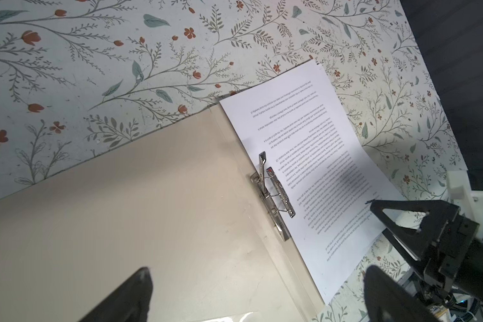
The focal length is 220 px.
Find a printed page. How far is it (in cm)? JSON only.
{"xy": [288, 117], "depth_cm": 34.8}
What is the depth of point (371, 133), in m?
0.429
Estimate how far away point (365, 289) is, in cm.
9.4
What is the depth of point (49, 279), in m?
0.200
